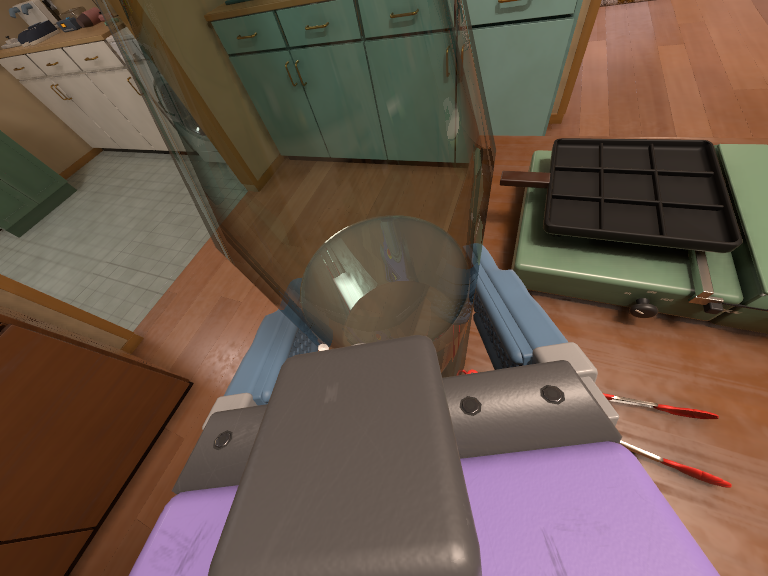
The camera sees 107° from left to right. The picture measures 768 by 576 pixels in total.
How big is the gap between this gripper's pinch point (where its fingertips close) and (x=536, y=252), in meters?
0.34

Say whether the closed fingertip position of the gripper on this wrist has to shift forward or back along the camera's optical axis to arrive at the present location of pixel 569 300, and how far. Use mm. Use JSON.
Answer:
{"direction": "forward", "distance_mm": 280}

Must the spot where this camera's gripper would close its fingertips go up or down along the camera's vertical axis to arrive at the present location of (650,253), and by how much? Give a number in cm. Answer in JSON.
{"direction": "up", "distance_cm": 4.3}

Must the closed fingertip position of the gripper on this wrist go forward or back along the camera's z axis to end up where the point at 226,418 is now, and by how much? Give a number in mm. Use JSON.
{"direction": "back", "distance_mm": 82}

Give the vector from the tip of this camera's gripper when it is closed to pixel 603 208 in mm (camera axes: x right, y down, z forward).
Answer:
(293, -104, 226)

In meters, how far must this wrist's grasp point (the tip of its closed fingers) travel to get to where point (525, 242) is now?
0.35

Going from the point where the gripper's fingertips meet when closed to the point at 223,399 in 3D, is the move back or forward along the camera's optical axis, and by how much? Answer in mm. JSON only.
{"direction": "back", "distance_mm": 66}

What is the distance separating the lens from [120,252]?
1976 millimetres

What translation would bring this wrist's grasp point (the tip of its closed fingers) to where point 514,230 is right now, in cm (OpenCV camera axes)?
(24.0, -10.4, 37.1)

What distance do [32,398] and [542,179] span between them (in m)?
1.35

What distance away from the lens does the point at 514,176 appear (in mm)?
444

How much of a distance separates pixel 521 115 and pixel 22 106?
4041mm

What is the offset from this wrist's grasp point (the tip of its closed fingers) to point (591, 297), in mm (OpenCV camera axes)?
(297, 17, 253)

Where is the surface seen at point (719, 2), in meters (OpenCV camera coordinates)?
(2.573, -2.189, 2.185)

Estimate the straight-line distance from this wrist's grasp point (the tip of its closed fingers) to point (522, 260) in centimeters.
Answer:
32.6

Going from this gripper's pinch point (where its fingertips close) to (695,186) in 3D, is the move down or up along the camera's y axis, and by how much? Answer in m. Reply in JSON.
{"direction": "up", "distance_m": 0.134}

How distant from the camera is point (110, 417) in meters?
0.97

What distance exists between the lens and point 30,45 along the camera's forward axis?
212.6 cm

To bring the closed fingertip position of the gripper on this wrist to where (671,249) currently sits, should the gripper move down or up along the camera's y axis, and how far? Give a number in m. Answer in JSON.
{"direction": "up", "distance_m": 0.048}

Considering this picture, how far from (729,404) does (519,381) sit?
0.47 meters
